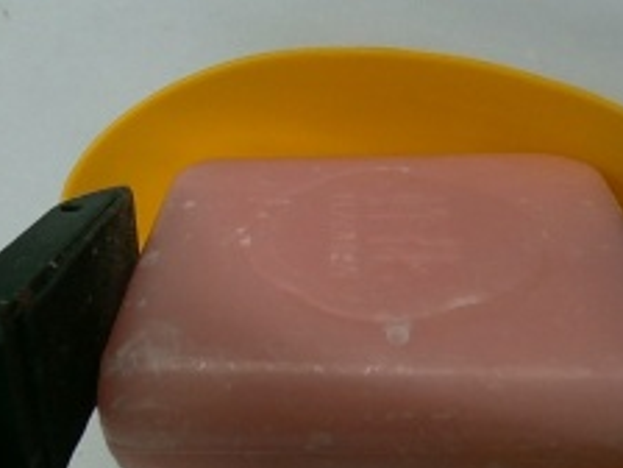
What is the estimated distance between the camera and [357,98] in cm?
11.2

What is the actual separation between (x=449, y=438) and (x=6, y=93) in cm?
19.9

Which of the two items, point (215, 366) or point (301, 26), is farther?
point (301, 26)

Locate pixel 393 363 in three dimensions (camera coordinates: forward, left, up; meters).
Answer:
(0.069, -0.009, -0.015)

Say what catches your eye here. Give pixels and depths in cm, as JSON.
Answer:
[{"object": "orange dish", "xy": [410, 101], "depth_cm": 10.5}, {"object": "pink soap", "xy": [404, 316], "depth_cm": 7.3}]

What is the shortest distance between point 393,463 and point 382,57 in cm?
6.9

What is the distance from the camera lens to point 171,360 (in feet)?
0.234

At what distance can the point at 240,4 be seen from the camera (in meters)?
0.190

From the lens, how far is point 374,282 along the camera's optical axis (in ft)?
0.253

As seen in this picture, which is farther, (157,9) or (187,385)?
(157,9)

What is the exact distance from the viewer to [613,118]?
0.271ft

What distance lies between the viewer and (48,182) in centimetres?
19.4

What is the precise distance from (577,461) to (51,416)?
60 millimetres

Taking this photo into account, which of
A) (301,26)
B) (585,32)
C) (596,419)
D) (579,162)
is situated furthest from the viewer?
(301,26)

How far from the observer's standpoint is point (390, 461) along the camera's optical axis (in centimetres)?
7.0

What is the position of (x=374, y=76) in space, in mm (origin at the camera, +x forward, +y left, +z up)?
(110, -12, 29)

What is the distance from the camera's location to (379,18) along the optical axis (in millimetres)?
174

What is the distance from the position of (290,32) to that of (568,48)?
0.263ft
